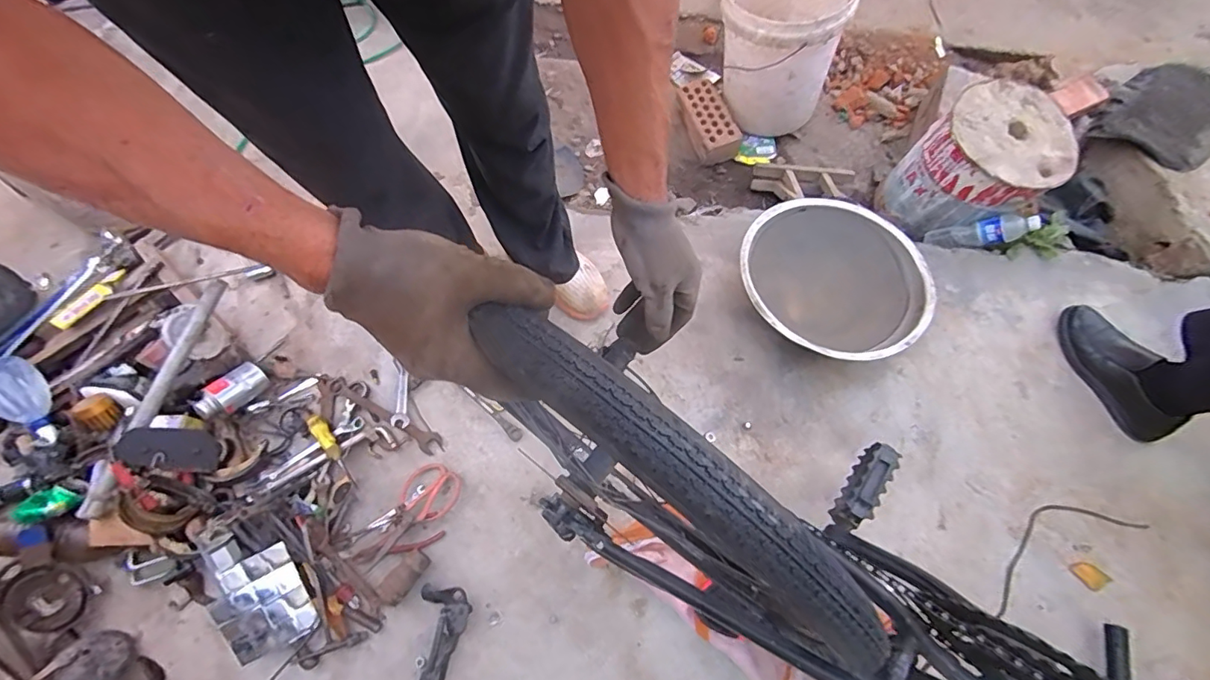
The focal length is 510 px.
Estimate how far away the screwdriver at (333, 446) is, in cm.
95.9
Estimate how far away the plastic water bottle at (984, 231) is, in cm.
121.8
